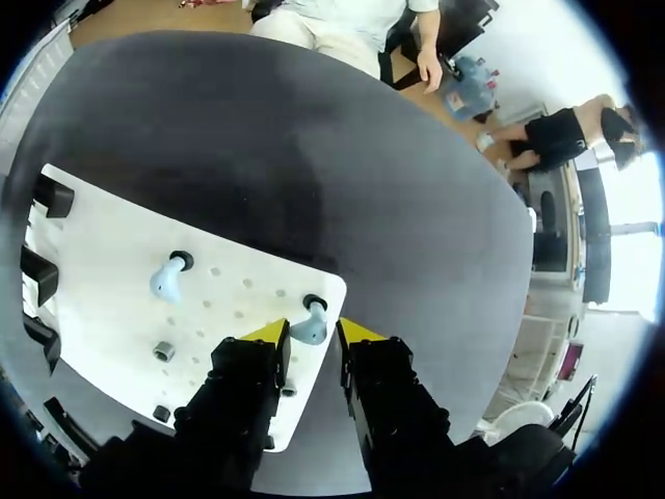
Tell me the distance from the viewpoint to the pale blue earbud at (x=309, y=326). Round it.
around 10 centimeters

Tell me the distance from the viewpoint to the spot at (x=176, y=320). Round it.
around 11 centimeters

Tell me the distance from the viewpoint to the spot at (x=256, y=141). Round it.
around 13 centimeters

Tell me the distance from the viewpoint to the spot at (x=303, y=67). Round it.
around 15 centimeters

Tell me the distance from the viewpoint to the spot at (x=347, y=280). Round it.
around 15 centimeters

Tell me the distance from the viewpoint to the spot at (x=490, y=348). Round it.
around 21 centimeters

